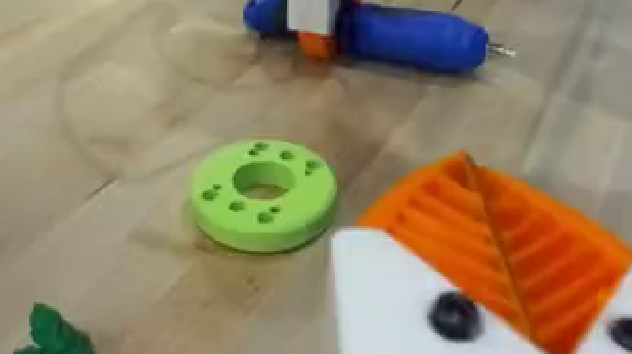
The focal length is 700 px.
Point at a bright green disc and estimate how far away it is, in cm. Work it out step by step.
Position in the image: (255, 221)
Edge pixels: (190, 196), (336, 196)
Size in the image = 336 − 190 = 146 px
Physical size ≈ 8.6 cm
Depth = focal length × physical size ÷ size in the image = 700 × 8.6 ÷ 146 = 41.2 cm
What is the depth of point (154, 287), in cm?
37.9
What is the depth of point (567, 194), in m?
0.450
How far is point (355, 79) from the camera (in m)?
0.564
